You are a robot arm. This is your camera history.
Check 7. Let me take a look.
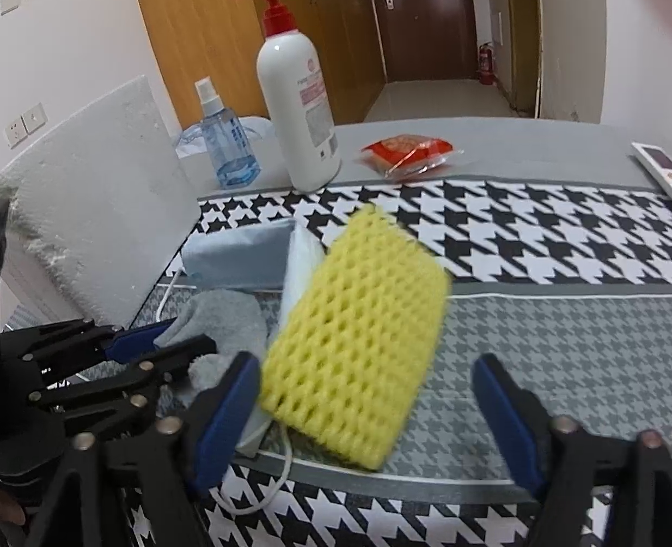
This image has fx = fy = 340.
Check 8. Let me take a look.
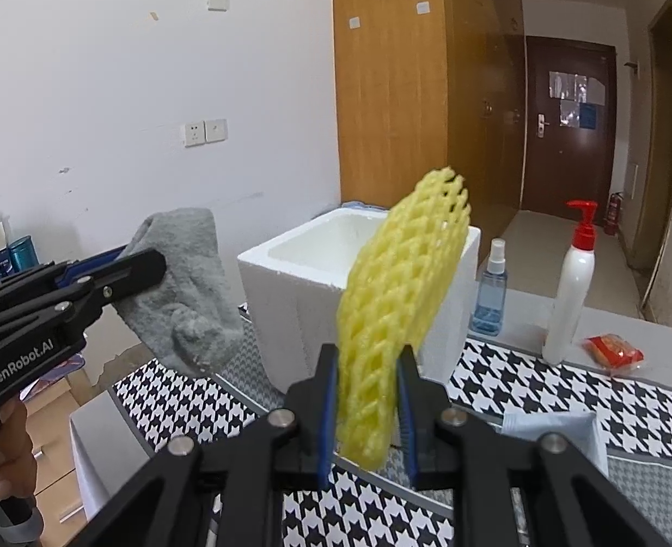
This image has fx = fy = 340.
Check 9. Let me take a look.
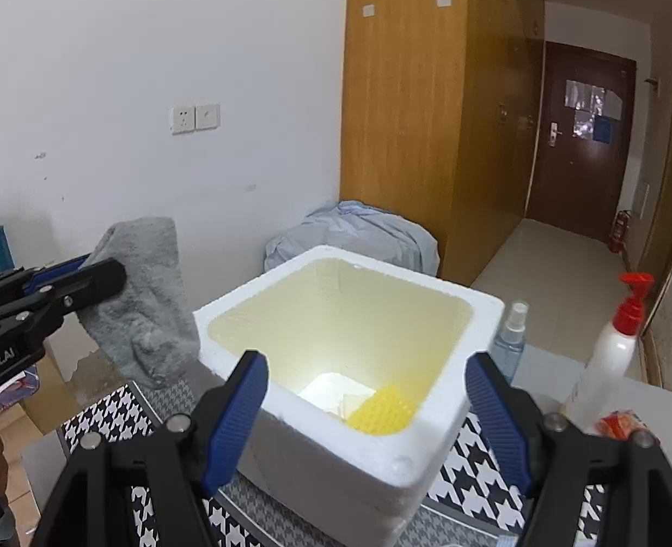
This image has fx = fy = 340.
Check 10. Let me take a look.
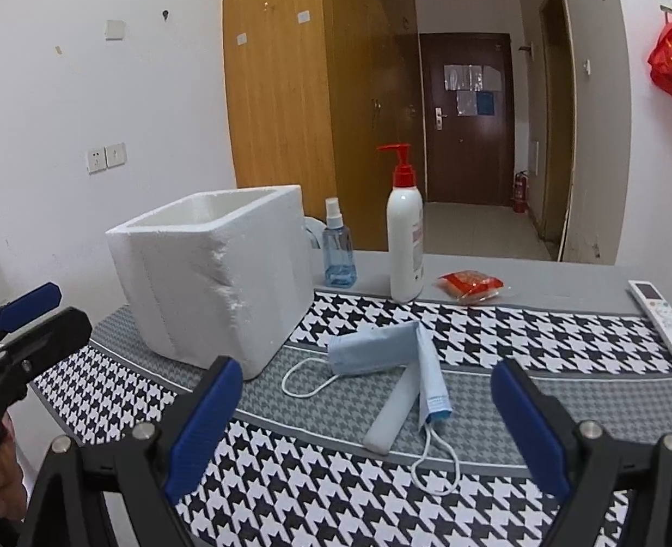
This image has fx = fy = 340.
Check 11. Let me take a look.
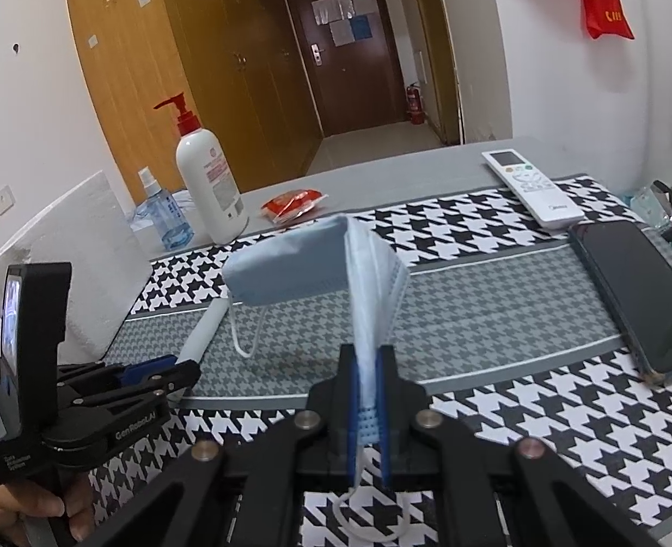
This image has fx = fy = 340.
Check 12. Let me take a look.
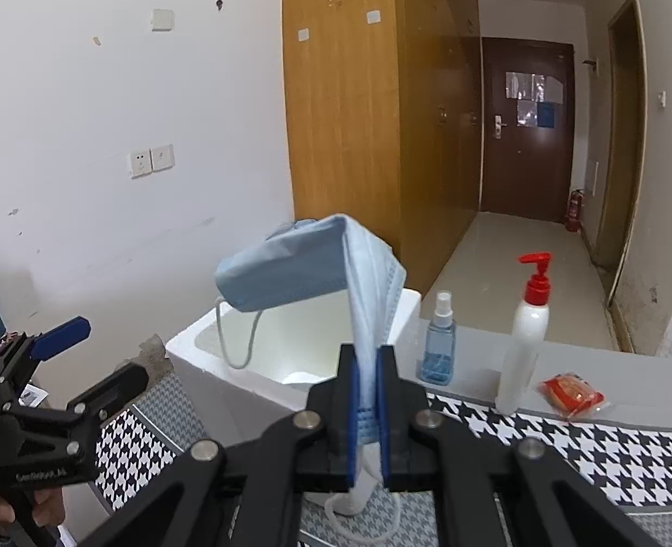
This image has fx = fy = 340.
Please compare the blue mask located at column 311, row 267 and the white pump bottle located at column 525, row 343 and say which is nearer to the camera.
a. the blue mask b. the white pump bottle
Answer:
a.
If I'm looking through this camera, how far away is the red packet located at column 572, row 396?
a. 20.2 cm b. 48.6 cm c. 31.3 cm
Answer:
c.
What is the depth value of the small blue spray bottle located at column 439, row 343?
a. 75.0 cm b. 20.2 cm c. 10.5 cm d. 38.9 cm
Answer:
d.
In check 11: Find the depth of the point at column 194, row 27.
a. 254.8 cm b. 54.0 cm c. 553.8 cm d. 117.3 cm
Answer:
d.
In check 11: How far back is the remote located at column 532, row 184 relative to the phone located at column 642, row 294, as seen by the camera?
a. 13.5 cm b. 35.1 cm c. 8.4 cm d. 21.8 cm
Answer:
a.
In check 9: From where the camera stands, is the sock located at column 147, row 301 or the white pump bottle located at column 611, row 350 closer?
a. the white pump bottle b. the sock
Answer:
b.
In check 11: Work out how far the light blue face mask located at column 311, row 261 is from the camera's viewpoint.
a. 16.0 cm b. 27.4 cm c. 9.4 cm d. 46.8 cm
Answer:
a.
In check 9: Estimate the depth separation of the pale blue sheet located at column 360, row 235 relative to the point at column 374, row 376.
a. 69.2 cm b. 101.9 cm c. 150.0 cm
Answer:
b.
